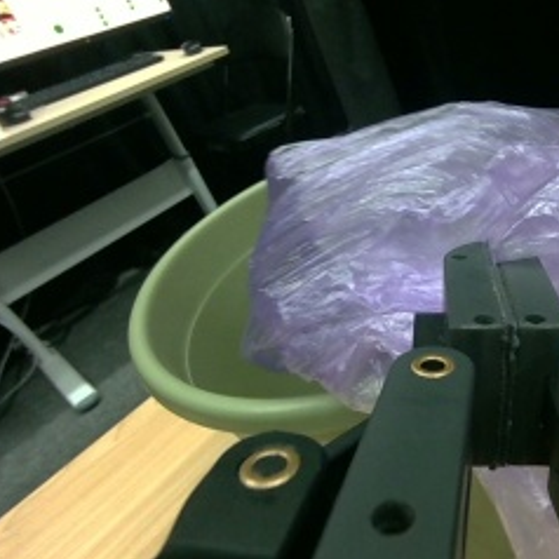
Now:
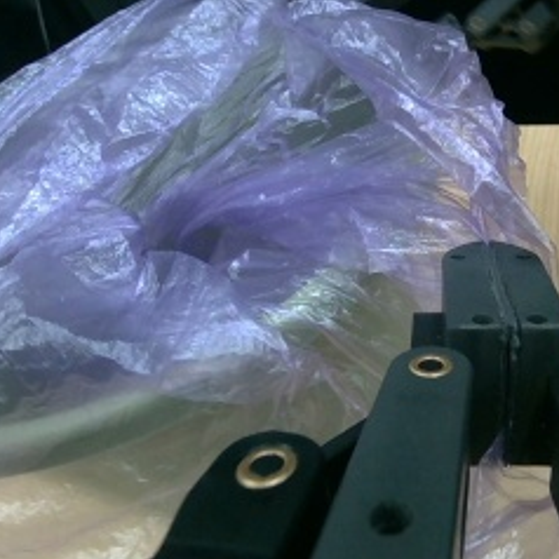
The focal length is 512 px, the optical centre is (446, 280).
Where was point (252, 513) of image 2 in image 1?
on the gripper
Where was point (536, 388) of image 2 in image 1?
on the gripper
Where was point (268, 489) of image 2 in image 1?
on the gripper
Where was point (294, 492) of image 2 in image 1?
on the gripper
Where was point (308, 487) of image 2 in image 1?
on the gripper
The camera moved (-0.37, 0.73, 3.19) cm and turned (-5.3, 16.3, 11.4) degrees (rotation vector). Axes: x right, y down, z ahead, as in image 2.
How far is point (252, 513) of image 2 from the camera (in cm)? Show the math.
In image 1: it moves with the camera, so can't triangulate
Depth by eye ≈ 5.0 cm
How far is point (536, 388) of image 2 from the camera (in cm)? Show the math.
In image 1: it moves with the camera, so can't triangulate
Depth by eye ≈ 8.6 cm
